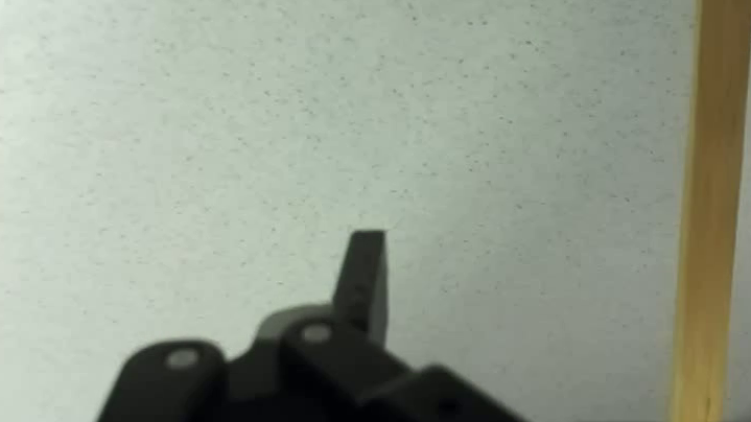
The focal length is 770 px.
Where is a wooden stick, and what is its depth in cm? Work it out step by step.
Pixel: (714, 185)
Edges: (692, 101), (745, 104)
Size in pixels = sqrt((745 - 692)**2 + (104 - 101)**2) = 53 px
True size ~ 1.4 cm
Distance = focal length * true size / size in pixels = 770 * 1.4 / 53 = 20.3 cm
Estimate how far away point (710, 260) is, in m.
0.213
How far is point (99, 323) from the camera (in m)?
0.474
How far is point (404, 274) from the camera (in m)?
0.458
